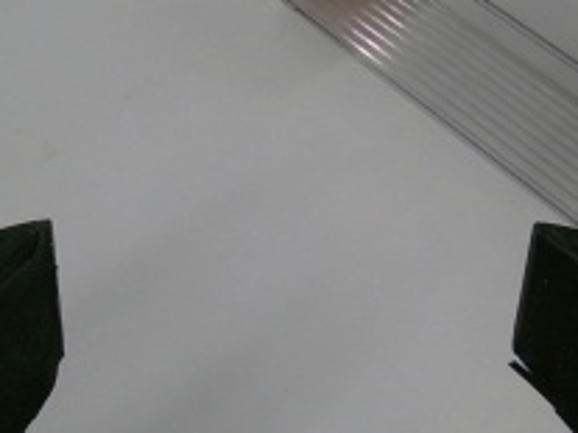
Question: Kindly provide the distance between point <249, 325> and point <154, 68>. [cm] No need to be exact.
Answer: About 16cm apart.

Question: Is it point <428, 414> or point <157, 74> that's closer to the camera?
Answer: Point <428, 414>, it seems.

Question: What is the depth value of point <406, 71>, in cm? No need to be exact.
Answer: About 38cm from the camera.

Question: From the camera's point of view, is point <249, 325> or point <456, 104> farther away?
Answer: Point <456, 104> sits farther back.

Question: what is distance of point <199, 283> to the camera
[cm] No need to be exact.
Answer: About 26cm from the camera.

Question: Let me know whether point <154, 68> is farther from the camera than 60cm.
Answer: No

